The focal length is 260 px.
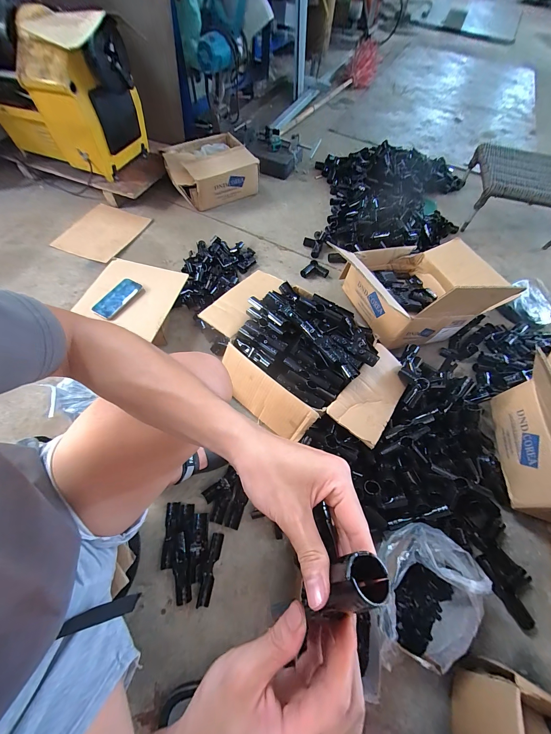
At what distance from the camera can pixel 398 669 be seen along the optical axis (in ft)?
1.742

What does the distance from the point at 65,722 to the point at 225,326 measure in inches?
26.91

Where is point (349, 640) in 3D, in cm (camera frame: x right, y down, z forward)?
(5.3, 19.6, 18.9)

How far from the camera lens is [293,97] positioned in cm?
144.8

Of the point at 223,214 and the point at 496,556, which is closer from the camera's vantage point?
the point at 496,556

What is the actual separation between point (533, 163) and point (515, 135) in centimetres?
103.6

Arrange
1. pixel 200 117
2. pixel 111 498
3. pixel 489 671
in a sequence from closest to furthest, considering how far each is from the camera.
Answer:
1. pixel 111 498
2. pixel 489 671
3. pixel 200 117

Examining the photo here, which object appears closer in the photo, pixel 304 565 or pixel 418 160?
pixel 304 565

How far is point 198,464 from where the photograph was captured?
62.1cm

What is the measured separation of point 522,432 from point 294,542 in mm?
786

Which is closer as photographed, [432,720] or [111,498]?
[111,498]

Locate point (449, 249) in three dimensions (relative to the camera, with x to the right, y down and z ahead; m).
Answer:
(0.626, -0.424, 0.954)

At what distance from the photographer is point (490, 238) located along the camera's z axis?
1216mm

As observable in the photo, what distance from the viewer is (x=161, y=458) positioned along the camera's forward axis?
0.339 meters

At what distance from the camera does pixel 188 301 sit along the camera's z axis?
91.4cm

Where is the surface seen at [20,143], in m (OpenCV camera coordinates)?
(-1.138, -0.997, 1.181)

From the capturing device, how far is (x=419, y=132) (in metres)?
1.743

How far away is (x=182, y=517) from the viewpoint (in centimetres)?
62.4

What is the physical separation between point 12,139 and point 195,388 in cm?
175.0

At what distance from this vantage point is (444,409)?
0.695 m

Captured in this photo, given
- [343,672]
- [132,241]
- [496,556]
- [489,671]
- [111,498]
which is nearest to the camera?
[343,672]

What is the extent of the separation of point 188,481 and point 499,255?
1.571 m

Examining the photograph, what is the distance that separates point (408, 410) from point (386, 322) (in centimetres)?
28.3
